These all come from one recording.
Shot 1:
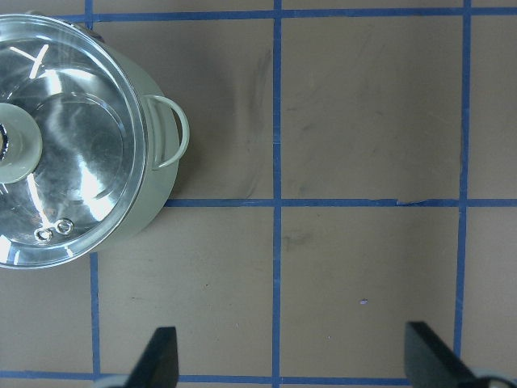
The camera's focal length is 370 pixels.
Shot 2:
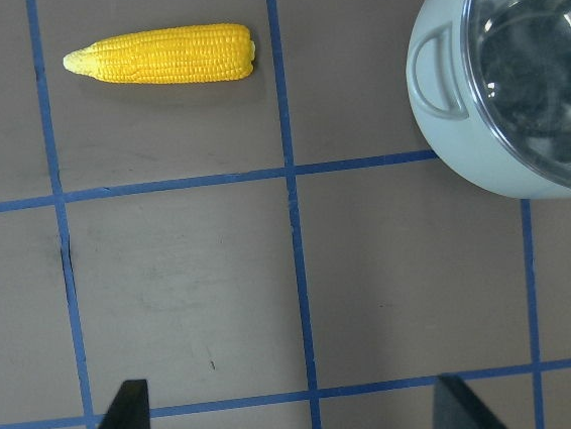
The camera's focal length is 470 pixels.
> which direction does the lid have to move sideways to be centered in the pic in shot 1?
right
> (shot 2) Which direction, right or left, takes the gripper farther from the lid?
left
